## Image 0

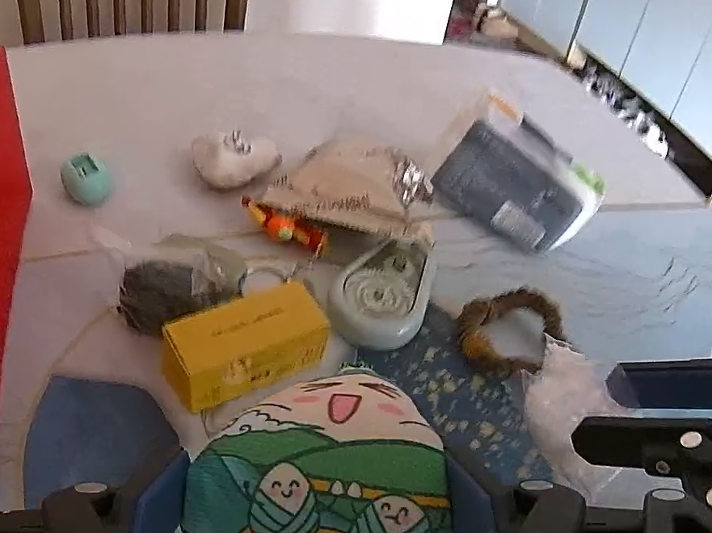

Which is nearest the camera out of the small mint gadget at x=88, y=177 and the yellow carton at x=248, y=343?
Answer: Closer: the yellow carton
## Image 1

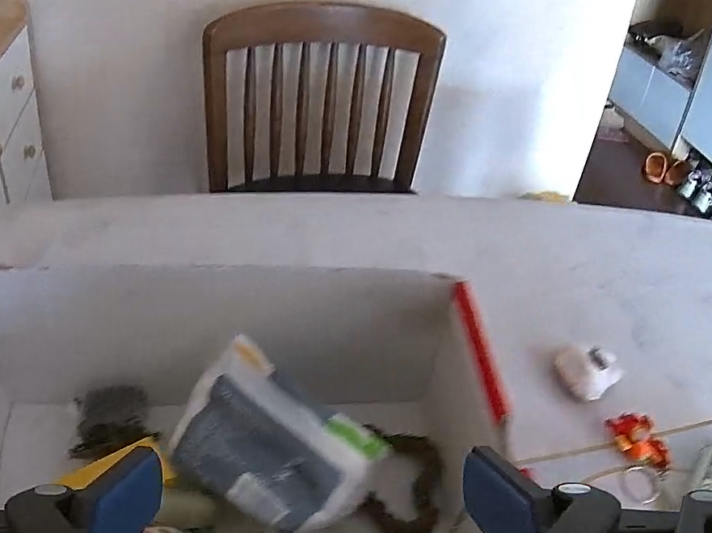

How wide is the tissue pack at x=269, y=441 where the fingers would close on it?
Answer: Something like 0.063 m.
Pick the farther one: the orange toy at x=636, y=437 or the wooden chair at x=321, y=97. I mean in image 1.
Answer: The wooden chair sits farther back.
